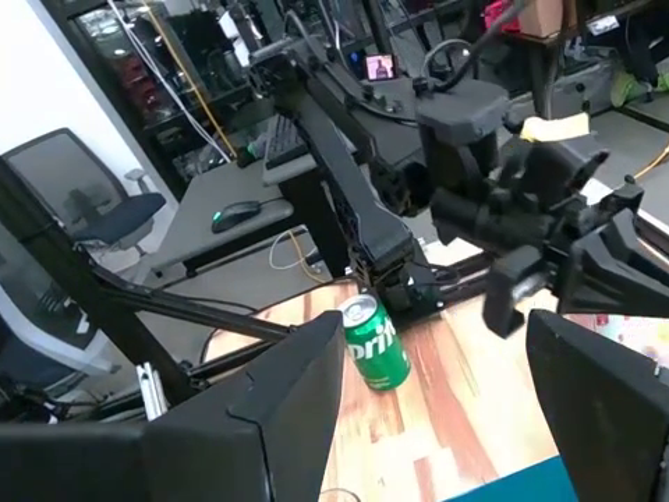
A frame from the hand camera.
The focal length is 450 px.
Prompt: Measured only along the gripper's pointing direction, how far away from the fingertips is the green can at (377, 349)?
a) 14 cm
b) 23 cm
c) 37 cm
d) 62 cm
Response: c

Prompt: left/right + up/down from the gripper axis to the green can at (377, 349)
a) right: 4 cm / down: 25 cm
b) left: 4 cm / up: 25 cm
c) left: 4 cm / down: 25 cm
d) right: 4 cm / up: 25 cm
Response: c

